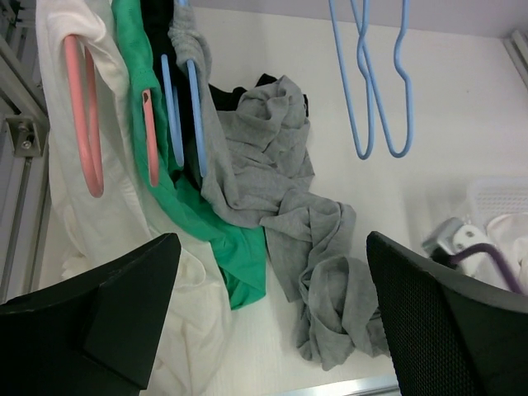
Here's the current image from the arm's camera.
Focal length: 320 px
Q1. Which object is closer to the gripper's fingertips in 3D space, the white garment at (107, 226) or the grey garment at (312, 227)?
A1. The white garment

Q2. which way does the green garment at (239, 247) need to move to get to the white garment at (107, 226)? left or right?
A2. Left

